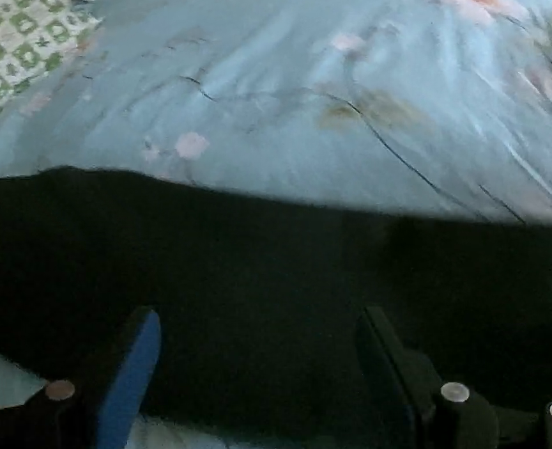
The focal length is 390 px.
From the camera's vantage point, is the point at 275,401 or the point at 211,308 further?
the point at 211,308

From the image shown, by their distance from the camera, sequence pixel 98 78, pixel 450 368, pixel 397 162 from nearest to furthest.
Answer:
pixel 450 368 → pixel 397 162 → pixel 98 78

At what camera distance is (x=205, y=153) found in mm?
286

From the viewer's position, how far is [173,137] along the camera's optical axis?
310mm

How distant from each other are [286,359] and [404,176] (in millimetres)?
128

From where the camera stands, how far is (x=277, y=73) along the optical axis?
1.059 feet

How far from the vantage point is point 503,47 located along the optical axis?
279 mm

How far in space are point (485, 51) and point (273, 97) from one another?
19.2cm

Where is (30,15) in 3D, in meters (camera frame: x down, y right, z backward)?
(-0.339, -0.396, -0.480)

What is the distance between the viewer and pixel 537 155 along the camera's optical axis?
0.665 feet

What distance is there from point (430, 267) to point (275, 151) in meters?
0.14

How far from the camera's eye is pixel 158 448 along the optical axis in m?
0.16

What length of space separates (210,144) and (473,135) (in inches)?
7.46

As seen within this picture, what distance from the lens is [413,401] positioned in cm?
7.3

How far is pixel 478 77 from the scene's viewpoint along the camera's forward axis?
0.872 feet

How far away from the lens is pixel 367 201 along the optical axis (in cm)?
21.8

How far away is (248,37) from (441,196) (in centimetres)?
27.8

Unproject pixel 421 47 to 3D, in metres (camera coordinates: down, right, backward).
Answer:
(-0.152, 0.128, -0.300)

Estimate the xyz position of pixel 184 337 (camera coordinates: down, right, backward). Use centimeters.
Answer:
(5.1, -4.0, -16.9)

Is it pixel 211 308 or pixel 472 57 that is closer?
pixel 211 308

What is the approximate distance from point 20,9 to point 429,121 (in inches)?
24.70

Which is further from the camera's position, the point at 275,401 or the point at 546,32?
the point at 546,32

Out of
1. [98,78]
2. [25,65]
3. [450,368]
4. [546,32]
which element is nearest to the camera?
[450,368]
